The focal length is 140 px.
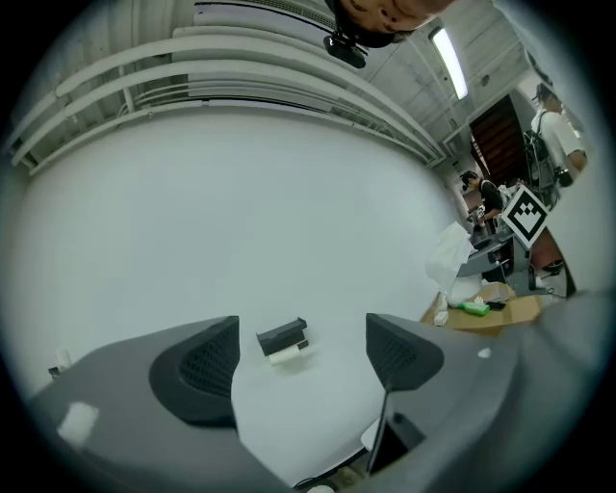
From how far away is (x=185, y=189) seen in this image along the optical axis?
1.597 feet

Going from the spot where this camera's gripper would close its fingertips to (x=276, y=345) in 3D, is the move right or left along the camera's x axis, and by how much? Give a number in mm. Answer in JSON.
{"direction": "left", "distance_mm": 109}

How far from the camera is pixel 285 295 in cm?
53.3

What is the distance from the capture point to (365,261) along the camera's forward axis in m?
0.747

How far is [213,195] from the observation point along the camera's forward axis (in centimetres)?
53.1

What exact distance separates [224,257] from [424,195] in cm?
216.5

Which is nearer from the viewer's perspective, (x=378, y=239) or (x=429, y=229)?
(x=378, y=239)

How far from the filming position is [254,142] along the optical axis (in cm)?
70.9

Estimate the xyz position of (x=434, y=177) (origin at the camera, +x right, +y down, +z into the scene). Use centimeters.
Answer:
(247.6, -131.5, 217.9)

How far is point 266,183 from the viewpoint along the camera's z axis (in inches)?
25.70

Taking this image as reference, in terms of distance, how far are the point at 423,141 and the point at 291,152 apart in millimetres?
2215

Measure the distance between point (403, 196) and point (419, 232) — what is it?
0.365m

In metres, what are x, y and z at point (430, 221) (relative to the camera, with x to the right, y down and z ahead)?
(1.369, -0.250, 1.341)

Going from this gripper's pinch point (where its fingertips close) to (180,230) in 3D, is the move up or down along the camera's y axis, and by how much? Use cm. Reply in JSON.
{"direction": "up", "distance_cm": 10.5}

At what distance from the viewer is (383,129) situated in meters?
1.375

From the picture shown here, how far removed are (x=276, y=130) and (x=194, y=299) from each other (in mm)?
1056

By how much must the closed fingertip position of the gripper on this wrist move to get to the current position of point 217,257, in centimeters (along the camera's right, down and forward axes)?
(-34.1, -0.5, 36.3)

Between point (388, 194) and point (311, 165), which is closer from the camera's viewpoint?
point (311, 165)

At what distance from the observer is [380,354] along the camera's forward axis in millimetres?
66

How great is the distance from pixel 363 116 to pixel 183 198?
5.684 feet

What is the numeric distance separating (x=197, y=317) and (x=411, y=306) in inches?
45.27

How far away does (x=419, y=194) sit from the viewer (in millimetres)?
1420

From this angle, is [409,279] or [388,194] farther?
[388,194]

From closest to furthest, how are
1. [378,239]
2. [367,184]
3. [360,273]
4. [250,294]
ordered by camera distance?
[250,294] < [360,273] < [378,239] < [367,184]

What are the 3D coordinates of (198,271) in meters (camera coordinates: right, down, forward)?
(-0.386, 0.095, 0.432)

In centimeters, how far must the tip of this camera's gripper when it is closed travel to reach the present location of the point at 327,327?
54.3

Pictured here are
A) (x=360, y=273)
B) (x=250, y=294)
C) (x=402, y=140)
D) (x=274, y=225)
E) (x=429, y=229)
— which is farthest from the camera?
(x=402, y=140)
